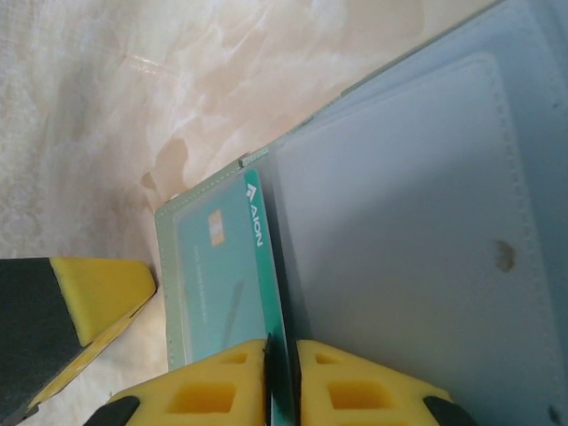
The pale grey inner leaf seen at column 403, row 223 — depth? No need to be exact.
78 millimeters
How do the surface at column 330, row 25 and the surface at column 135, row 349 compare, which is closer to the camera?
the surface at column 330, row 25
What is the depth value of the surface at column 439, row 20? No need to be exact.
80 millimeters
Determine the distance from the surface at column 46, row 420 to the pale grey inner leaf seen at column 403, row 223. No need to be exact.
331 millimeters
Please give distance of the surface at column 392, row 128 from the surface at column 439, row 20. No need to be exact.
26 millimeters
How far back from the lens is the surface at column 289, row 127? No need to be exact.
110 millimeters
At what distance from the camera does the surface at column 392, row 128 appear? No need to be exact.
80 millimeters
